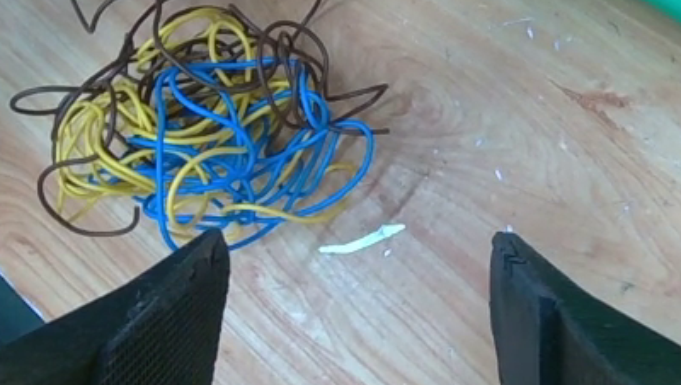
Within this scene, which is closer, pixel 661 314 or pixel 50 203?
pixel 661 314

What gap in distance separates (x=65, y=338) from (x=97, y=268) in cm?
22.7

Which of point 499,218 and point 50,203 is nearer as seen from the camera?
point 499,218

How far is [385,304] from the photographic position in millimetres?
272

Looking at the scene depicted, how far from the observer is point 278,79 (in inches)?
9.89

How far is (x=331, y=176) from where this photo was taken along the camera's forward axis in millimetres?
282

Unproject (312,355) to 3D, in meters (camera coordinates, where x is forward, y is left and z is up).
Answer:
(0.278, 0.010, -0.060)

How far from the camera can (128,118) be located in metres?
0.25

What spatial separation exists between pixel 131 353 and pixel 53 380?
1.7 centimetres

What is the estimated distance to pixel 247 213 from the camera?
273 millimetres

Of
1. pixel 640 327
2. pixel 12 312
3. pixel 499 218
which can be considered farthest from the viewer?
pixel 12 312

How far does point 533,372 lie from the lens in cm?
10.4

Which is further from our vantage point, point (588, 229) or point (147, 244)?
point (147, 244)

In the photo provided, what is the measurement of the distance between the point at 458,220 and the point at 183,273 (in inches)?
6.42

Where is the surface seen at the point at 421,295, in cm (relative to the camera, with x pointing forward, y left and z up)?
(26.8, -3.0, -3.7)

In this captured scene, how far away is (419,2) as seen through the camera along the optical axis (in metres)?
0.28

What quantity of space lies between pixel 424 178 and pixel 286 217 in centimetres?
5.3

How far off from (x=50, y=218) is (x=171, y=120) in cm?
10.7

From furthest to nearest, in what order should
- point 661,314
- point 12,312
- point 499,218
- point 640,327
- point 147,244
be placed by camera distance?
point 12,312, point 147,244, point 499,218, point 661,314, point 640,327

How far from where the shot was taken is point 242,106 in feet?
0.80

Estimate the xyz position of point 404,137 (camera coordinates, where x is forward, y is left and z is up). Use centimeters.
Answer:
(27.8, -2.5, 2.1)

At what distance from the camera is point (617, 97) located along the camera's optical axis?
0.26 metres

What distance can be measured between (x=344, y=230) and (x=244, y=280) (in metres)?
0.04
